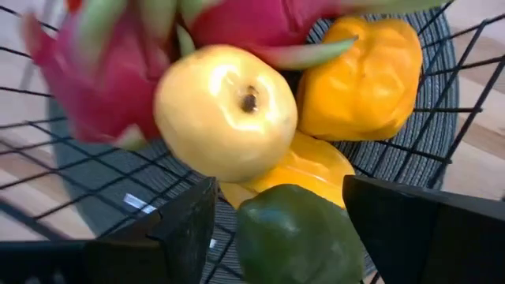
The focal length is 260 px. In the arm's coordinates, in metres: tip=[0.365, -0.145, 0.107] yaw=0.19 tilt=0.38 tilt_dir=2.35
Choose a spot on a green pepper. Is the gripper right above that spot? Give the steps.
Green pepper: pixel (300, 236)
Where the gripper would land: (291, 171)
Error right in the image ≈ 0.008 m
Error up in the image ≈ -0.022 m
Image right, in the arm's axes = (cos(yaw), sin(yaw)) = (cos(0.19), sin(0.19)) = (0.982, 0.189)
Image up, in the arm's axes = (-sin(yaw), cos(yaw)) = (-0.189, 0.982)
Move = error right · image right + error up · image up = 0.008 · (0.982, 0.189) + (-0.022) · (-0.189, 0.982) = (0.012, -0.020) m
New position = tip + move = (0.365, -0.145) + (0.012, -0.020) = (0.377, -0.165) m
Distance to move = √(0.012² + (-0.020)²) = 0.023 m
Lined up (within 0.02 m)? 0.023 ≥ 0.02, so no
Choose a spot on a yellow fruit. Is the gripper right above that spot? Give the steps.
Yellow fruit: pixel (225, 110)
Where the gripper would land: (291, 171)
Error right in the image ≈ -0.027 m
Error up in the image ≈ 0.033 m
Image right, in the arm's axes = (cos(yaw), sin(yaw)) = (cos(0.19), sin(0.19)) = (0.982, 0.189)
Image up, in the arm's axes = (-sin(yaw), cos(yaw)) = (-0.189, 0.982)
Move = error right · image right + error up · image up = -0.027 · (0.982, 0.189) + 0.033 · (-0.189, 0.982) = (-0.033, 0.027) m
New position = tip + move = (0.365, -0.145) + (-0.033, 0.027) = (0.332, -0.118) m
Distance to move = √((-0.033)² + 0.027²) = 0.043 m
Lined up (within 0.02 m)? 0.043 ≥ 0.02, so no
